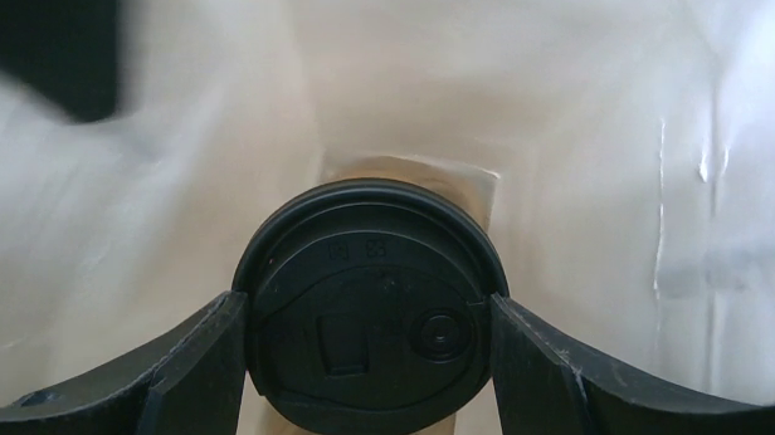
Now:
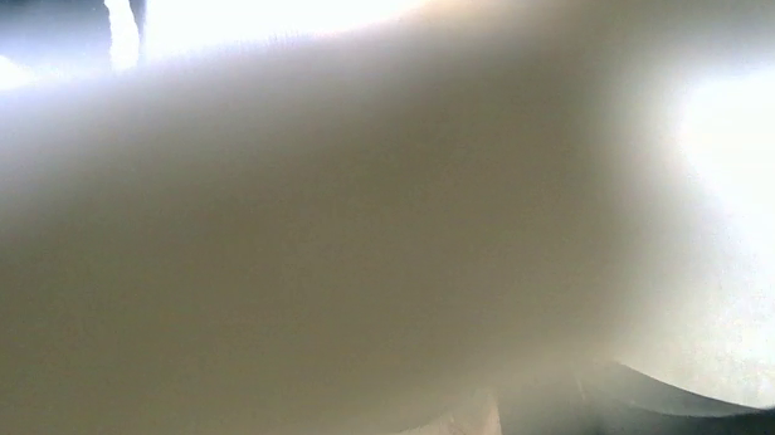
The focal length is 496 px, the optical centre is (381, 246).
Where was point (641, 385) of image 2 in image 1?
on the gripper
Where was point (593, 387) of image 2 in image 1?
on the gripper
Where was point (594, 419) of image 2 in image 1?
on the gripper
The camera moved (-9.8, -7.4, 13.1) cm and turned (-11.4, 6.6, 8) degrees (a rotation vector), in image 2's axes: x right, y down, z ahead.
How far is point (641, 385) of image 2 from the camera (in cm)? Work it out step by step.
In image 1: it moves with the camera, so can't triangulate
Depth by eye ≈ 8.2 cm
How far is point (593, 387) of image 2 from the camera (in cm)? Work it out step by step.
In image 1: it moves with the camera, so can't triangulate
Depth by eye ≈ 8.2 cm
